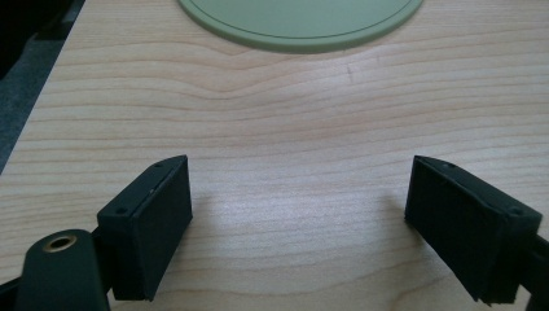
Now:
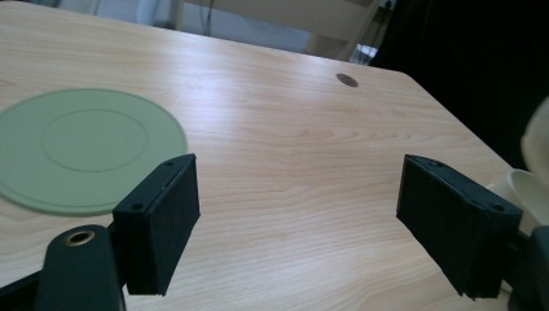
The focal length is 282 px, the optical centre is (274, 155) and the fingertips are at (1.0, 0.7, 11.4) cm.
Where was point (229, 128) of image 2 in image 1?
out of view
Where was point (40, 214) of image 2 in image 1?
[250, 48]
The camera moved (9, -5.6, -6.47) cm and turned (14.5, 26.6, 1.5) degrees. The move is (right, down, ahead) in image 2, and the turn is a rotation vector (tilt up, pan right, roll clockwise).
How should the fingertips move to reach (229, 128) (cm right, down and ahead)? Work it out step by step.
Same point in image 1: out of view, so can't triangulate
Estimated depth ≈ 33.5 cm
Right of the camera = (x - centre x) × depth / focal length = (229 - 274) × 33.5 / 282 = -5.3 cm
Down from the camera = (y - centre y) × depth / focal length = (128 - 155) × 33.5 / 282 = -3.2 cm
From the fingertips = (right, down, depth) - fingertips = (-5.3, -3.2, 33.5) - (1.0, 0.7, 11.4) = (-6.3, -3.9, 22.1) cm
Between the fingers? no
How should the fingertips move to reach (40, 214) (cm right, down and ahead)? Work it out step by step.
Same point in image 1: (250, 48)
Lens distortion: small
Corrected for the turn = (250, 48) rotated by (-14.5, -26.6, -1.5) degrees = (105, 117)
Parallax in y = 117 - 214 = -97 px
Pixels from centre = 117 - 155 = -38 px
Depth = (focal length × move down - pixels from centre × move ahead) / parallax = (282 × (-5.6) - (-38) × (-6.47)) / (-97) = (-1579.2 - 245.86) / (-97) = -1825.06 / (-97) = 18.8 cm
Right of the camera ≈ -15.8 cm
Down from the camera ≈ 4.0 cm
From the fingertips = (right, down, depth) - fingertips = (-15.8, 4.0, 18.8) - (1.0, 0.7, 11.4) = (-16.8, 3.3, 7.4) cm
Between the fingers? no
